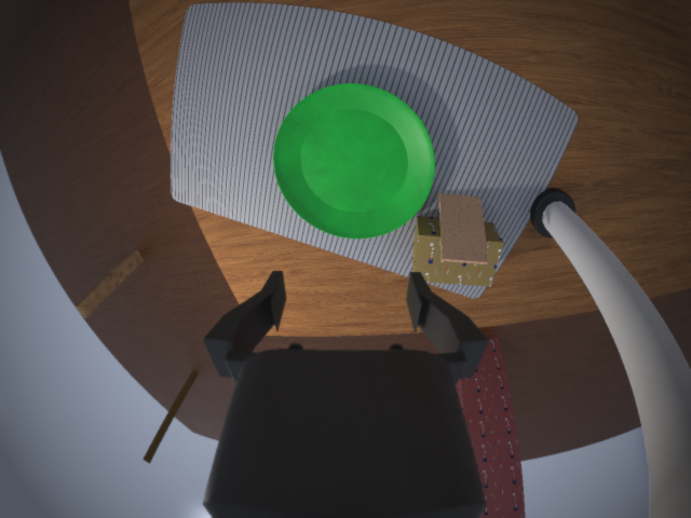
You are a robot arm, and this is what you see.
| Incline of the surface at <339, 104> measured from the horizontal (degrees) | 24 |
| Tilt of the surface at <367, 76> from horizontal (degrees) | 0 |
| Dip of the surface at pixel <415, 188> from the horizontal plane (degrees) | 26 |
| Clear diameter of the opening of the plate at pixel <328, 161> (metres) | 0.26 |
